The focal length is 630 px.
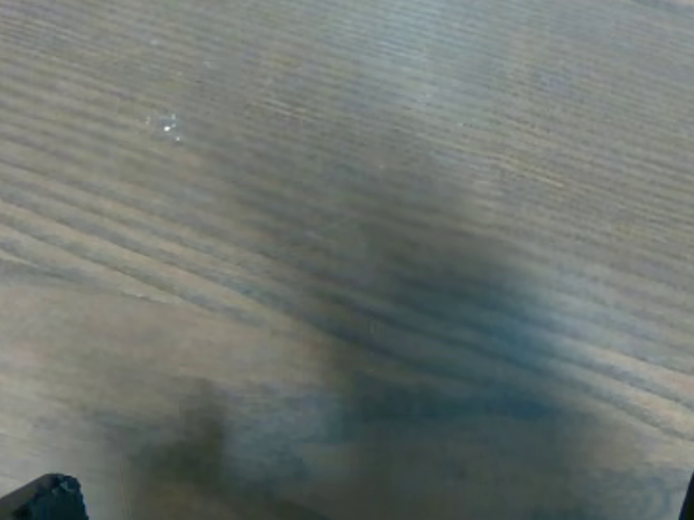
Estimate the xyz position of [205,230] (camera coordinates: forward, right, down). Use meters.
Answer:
(0.195, -0.043, -0.009)

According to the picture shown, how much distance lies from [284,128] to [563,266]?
103 mm

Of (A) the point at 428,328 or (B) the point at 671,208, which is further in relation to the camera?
(B) the point at 671,208

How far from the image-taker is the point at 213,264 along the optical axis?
190 millimetres

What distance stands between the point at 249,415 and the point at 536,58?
0.17m

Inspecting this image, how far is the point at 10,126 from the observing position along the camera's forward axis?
207 mm

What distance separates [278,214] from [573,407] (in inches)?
4.18

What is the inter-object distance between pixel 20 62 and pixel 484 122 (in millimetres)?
161

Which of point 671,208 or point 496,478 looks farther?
point 671,208

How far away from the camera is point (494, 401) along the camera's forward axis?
0.580ft

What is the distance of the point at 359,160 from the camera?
211mm

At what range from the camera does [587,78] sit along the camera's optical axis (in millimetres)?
236

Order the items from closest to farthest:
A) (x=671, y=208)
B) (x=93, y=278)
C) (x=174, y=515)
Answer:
1. (x=174, y=515)
2. (x=93, y=278)
3. (x=671, y=208)

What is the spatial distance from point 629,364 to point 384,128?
0.363ft

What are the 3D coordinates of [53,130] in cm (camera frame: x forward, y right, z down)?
(20.7, -9.5, -4.2)

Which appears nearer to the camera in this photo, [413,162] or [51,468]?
[51,468]

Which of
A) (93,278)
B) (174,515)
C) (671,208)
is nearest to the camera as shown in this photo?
(174,515)

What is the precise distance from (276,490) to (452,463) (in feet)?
0.16

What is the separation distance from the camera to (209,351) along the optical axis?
0.18m

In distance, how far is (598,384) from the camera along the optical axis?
7.14 inches

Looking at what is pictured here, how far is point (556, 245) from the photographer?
0.661ft

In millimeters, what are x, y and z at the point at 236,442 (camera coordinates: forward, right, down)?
(167, -30, 49)

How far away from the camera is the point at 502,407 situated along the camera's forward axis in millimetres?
176
